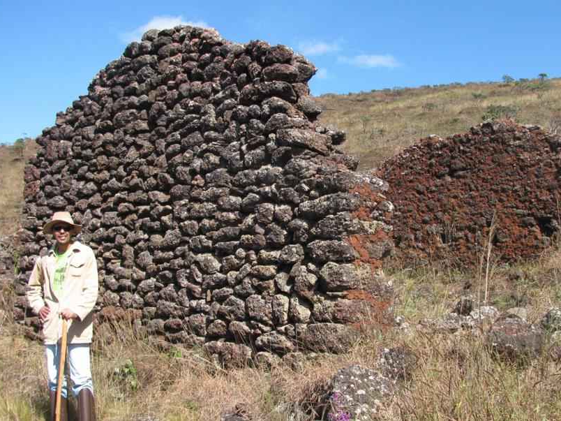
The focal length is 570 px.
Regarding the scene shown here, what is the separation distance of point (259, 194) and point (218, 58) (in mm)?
1561

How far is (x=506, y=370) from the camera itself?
3.25 metres

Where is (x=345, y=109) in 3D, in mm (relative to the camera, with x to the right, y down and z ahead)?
(3796, -5846, 32912)

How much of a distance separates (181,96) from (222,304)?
2211 millimetres

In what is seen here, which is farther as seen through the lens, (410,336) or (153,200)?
(153,200)

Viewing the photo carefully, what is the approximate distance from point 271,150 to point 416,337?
75.0 inches

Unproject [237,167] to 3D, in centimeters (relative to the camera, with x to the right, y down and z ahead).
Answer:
(-38, -38, 505)

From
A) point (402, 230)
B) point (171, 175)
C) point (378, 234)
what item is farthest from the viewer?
point (402, 230)

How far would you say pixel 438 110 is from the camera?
2631 centimetres

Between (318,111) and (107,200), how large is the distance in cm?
294

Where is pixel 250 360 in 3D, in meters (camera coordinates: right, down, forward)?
(-0.24, 1.23, 4.63)

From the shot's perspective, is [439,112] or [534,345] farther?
[439,112]

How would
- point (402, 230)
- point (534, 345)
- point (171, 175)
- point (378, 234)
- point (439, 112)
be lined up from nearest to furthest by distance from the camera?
1. point (534, 345)
2. point (378, 234)
3. point (171, 175)
4. point (402, 230)
5. point (439, 112)

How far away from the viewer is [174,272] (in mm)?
5550

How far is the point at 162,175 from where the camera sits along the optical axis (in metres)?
5.76

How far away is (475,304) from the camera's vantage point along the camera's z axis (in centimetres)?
518

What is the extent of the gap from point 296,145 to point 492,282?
3019mm

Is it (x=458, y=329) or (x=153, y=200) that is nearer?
(x=458, y=329)

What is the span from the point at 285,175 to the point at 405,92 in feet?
119

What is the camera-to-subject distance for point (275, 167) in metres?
4.71

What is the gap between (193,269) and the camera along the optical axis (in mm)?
5252

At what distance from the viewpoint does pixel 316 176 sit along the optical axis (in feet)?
14.6

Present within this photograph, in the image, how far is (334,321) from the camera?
410 cm
